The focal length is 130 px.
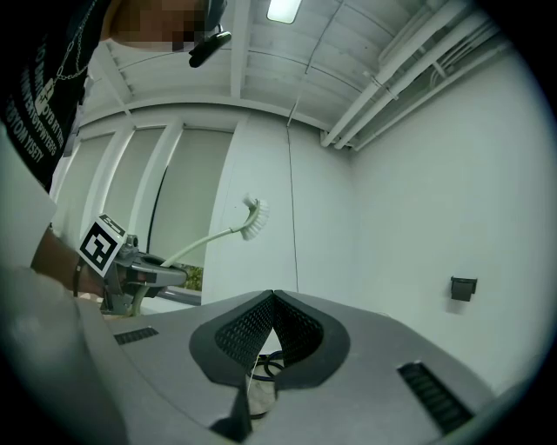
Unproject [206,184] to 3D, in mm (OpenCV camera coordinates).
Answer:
(-719, -433, 1232)

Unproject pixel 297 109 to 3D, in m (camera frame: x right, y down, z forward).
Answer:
(0.239, -1.351, 1.204)

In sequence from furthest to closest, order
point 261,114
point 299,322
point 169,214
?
point 261,114 > point 169,214 > point 299,322

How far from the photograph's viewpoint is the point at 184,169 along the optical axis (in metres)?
1.203

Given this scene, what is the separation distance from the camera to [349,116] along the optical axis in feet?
3.154

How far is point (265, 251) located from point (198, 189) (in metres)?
0.925

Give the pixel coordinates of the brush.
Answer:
[214, 237]

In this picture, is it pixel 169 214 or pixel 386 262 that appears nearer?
pixel 386 262

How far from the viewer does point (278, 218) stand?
1.190 meters

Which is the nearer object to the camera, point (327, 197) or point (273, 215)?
point (273, 215)

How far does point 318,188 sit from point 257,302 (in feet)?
4.669

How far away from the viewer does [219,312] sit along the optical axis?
2.71 inches

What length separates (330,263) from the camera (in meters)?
1.253

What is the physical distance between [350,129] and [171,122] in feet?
6.639

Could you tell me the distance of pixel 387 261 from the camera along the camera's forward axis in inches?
37.80

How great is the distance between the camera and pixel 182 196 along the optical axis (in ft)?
3.835

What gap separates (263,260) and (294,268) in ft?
0.975

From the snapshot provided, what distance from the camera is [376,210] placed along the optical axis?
3.770ft
